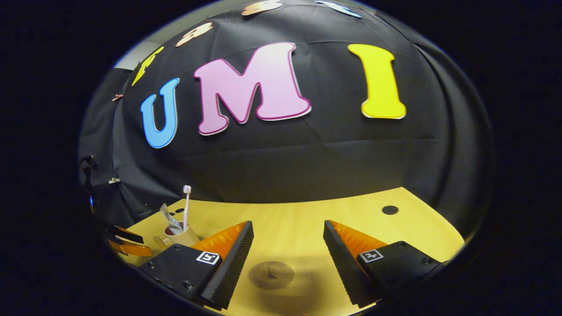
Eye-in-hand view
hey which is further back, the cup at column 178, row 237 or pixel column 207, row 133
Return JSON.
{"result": "pixel column 207, row 133"}
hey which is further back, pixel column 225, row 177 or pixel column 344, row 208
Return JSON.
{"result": "pixel column 225, row 177"}
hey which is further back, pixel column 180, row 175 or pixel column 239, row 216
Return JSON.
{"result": "pixel column 180, row 175"}
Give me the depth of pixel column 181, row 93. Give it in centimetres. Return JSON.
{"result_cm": 36.5}
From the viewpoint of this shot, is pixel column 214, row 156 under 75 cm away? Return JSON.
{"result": true}
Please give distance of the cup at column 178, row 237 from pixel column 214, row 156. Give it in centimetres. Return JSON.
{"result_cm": 32.9}
